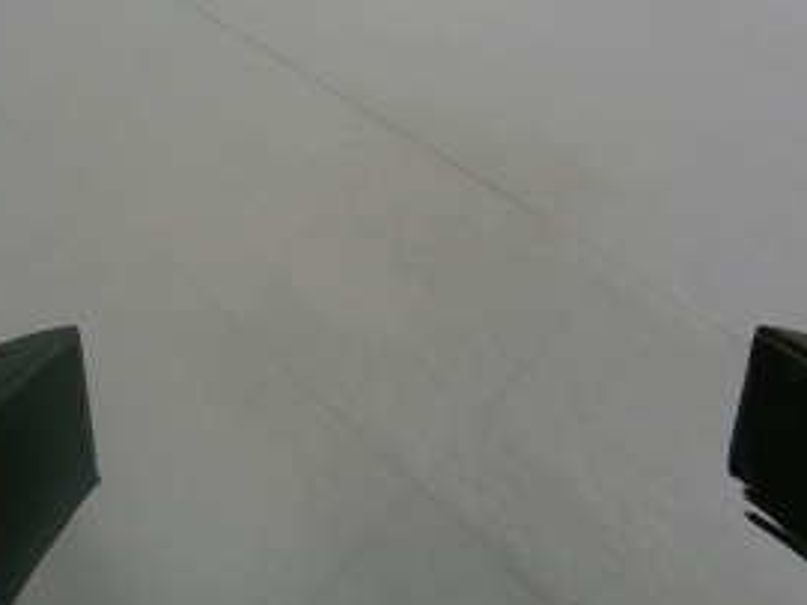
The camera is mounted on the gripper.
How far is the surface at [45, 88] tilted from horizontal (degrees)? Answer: About 0 degrees
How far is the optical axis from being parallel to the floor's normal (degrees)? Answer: About 29 degrees
